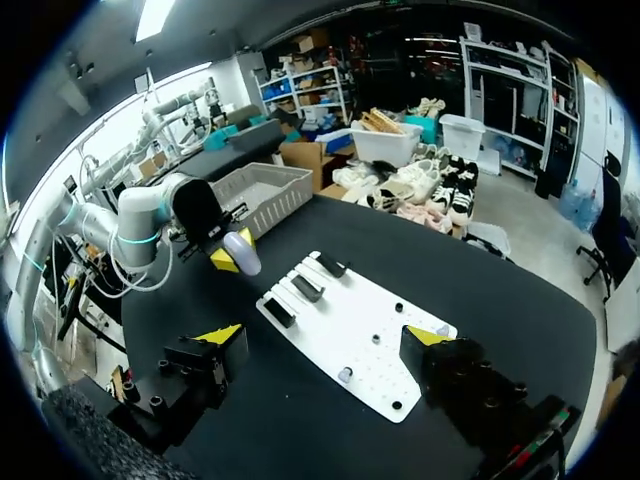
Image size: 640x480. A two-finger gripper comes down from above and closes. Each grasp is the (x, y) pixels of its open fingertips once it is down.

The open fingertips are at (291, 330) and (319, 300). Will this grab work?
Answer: No

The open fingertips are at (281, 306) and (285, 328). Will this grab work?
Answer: No

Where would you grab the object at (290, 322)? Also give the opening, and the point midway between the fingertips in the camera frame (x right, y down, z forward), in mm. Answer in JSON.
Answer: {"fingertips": [[273, 326], [292, 308]], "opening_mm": 42, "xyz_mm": [-65, 106, 319]}

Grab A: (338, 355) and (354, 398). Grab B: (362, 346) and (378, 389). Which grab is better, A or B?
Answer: A

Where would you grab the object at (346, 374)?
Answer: [[334, 372], [359, 379]]

